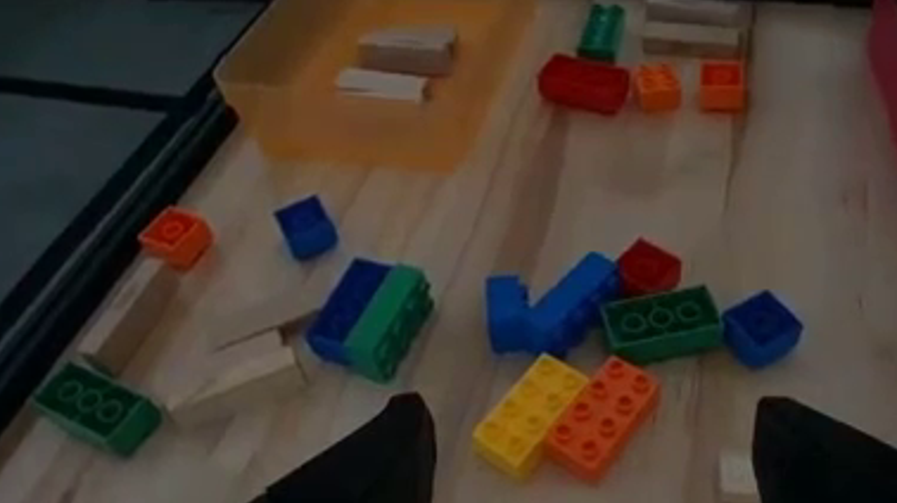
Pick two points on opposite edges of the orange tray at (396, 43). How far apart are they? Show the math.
Real size ≈ 21.0 cm
Edge pixels: (245, 33), (515, 51)
Apparent size = √((515 - 245)² + (51 - 33)²) = 271 px
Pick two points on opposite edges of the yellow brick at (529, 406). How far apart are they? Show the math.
Real size ≈ 6.5 cm
Edge pixels: (495, 463), (557, 362)
Apparent size = √((557 - 495)² + (463 - 362)²) = 119 px
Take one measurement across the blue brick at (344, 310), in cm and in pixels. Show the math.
Real size ≈ 6.6 cm
Edge pixels: (323, 359), (366, 261)
Apparent size = √((366 - 323)² + (359 - 261)²) = 107 px
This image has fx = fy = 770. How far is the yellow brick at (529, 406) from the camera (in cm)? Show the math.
Distance = focal length × real size / apparent size = 770 × 6.5 / 119 = 42.1 cm
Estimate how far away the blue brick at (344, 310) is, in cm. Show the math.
Distance = focal length × real size / apparent size = 770 × 6.6 / 107 = 47.5 cm
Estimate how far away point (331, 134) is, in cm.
55.6
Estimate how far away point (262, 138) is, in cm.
57.5
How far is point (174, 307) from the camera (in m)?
0.496
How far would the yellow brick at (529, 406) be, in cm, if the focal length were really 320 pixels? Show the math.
Distance = focal length × real size / apparent size = 320 × 6.5 / 119 = 17.5 cm
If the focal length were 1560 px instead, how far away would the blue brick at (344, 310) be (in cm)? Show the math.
Distance = focal length × real size / apparent size = 1560 × 6.6 / 107 = 96.2 cm
